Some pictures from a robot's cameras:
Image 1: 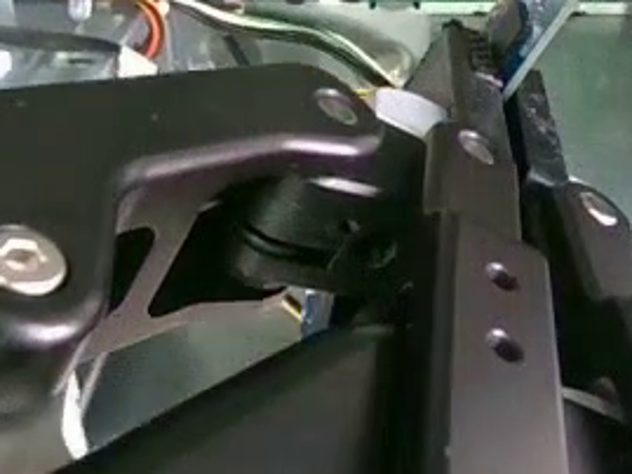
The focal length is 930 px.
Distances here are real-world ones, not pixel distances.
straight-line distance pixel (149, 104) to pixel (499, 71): 7.5 cm.
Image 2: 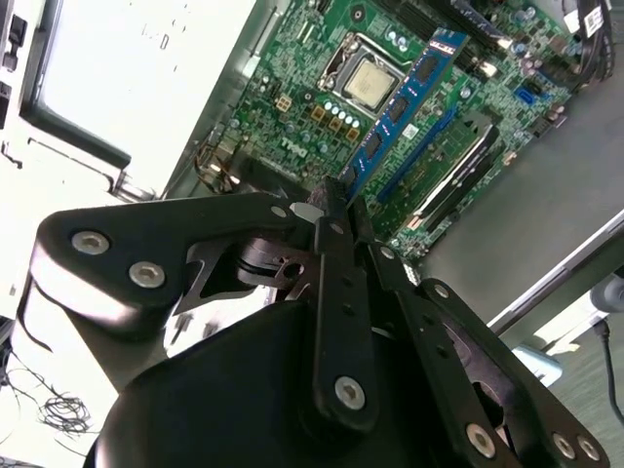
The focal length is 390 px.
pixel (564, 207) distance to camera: 28.9 cm.
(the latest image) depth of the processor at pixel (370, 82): 32.4 cm.
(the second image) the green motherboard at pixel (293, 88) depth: 33.1 cm.
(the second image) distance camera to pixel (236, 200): 11.2 cm.
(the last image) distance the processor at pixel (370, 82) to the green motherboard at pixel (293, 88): 6.5 cm.
